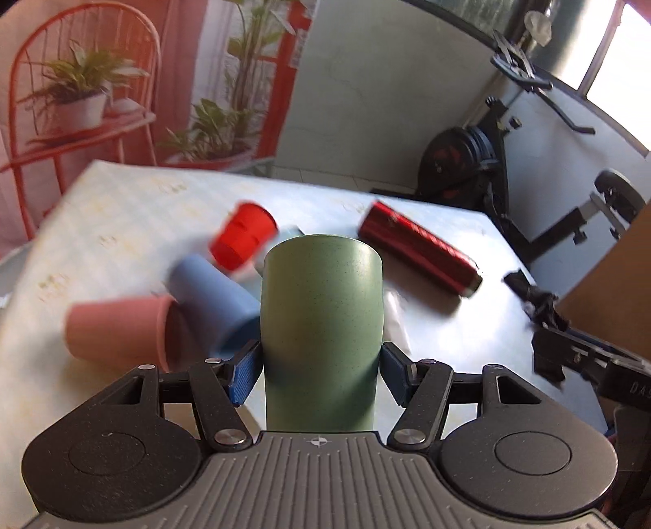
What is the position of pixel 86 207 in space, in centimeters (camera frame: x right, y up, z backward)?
(-34.4, 10.0, -34.4)

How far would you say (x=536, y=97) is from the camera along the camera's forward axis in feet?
3.139

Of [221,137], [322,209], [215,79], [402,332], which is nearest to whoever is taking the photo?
[402,332]

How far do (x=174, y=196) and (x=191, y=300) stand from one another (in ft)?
0.765

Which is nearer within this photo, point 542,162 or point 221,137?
point 221,137

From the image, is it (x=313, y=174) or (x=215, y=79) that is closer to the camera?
(x=215, y=79)

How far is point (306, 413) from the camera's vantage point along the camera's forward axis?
0.387ft

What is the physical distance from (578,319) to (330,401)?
2.075 ft

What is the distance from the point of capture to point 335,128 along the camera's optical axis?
1.328m

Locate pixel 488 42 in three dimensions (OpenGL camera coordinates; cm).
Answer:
(84.2, 116.0, -100.4)

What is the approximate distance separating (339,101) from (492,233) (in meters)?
0.972

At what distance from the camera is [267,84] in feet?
2.741

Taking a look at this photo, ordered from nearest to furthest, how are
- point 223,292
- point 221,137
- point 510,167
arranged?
point 223,292 < point 221,137 < point 510,167

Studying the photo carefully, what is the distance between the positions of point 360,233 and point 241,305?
248 mm

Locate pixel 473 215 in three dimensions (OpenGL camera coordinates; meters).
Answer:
(0.363, 0.141, -0.647)

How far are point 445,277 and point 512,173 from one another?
1.173 meters

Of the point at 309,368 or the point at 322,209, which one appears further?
the point at 322,209

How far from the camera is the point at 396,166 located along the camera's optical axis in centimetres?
154.5

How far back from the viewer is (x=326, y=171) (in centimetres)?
150.7

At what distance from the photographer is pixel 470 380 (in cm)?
8.8

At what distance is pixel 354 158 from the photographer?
1474 mm

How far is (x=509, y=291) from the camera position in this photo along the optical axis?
0.486 metres

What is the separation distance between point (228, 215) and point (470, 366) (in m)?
0.390
